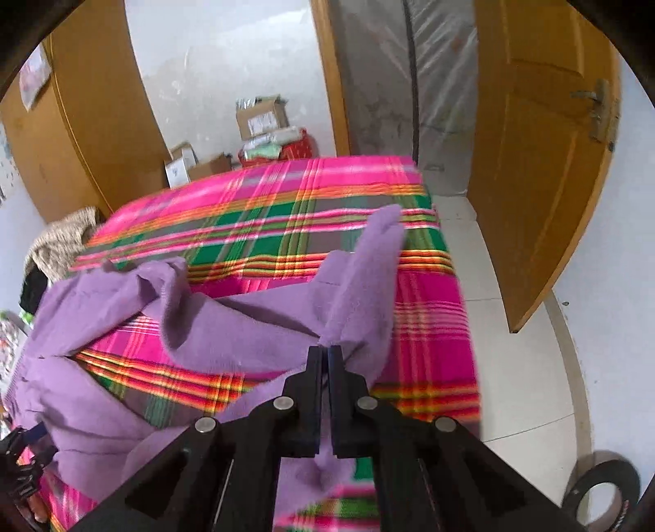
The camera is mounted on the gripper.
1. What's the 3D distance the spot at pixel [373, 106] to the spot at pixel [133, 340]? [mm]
1449 millimetres
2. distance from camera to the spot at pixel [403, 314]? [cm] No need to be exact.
19 centimetres
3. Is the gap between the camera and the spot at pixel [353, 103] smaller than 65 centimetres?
No
